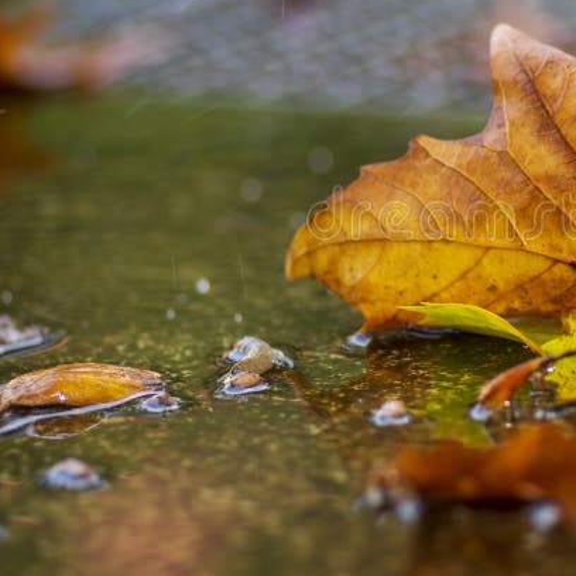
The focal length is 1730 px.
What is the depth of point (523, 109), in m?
0.40
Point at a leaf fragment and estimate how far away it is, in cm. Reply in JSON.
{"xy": [527, 199], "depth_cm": 39.7}
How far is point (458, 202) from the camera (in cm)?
39.9
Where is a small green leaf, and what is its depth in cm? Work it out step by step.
Pixel: (469, 321)
Edge pixels: (398, 308), (542, 350)
Apparent size = sqrt((542 - 398)**2 + (350 - 308)**2) = 150 px
Physical size ~ 3.3 cm
Distance = focal length * physical size / apparent size = 1730 * 3.3 / 150 = 38.1 cm
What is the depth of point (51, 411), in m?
0.38
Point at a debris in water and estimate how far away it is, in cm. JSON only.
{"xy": [65, 394], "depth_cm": 37.8}
